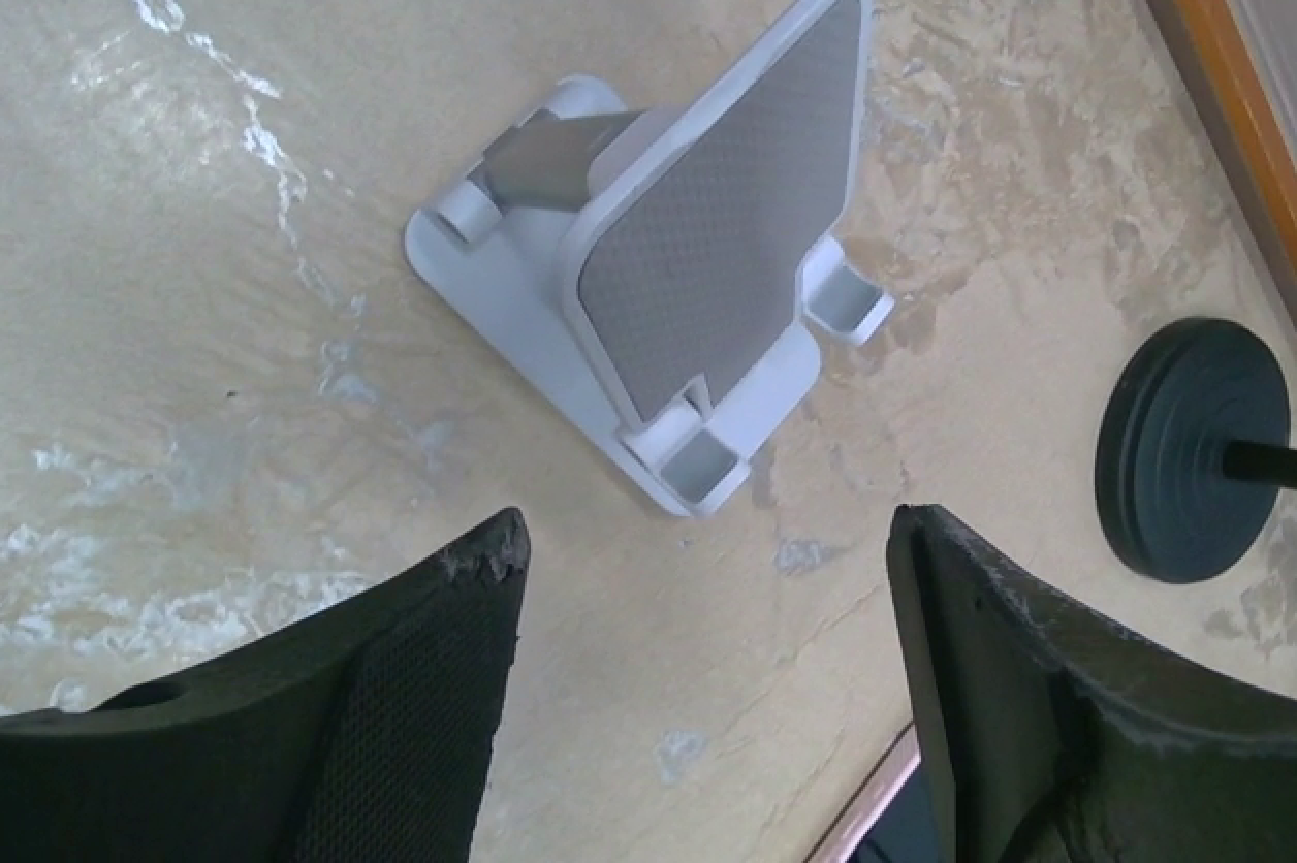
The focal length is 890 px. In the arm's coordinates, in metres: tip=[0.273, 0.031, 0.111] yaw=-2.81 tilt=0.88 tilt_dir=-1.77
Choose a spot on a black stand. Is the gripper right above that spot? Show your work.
Black stand: pixel (1194, 461)
Where the gripper would land: (541, 435)
Error right in the picture ≈ 0.253 m
Error up in the picture ≈ -0.028 m
Picture right, in the arm's axes = (cos(yaw), sin(yaw)) = (cos(-2.81), sin(-2.81)) = (-0.946, -0.326)
Picture up, in the arm's axes = (-sin(yaw), cos(yaw)) = (0.326, -0.946)
Move = error right × picture right + error up × picture up = 0.253 × (-0.946, -0.326) + (-0.028) × (0.326, -0.946) = (-0.248, -0.056) m
New position = tip + move = (0.273, 0.031) + (-0.248, -0.056) = (0.025, -0.025) m
Length of the move = √((-0.248)² + (-0.056)²) = 0.254 m
Lined up (within 0.02 m)? 0.254 ≥ 0.02, so no
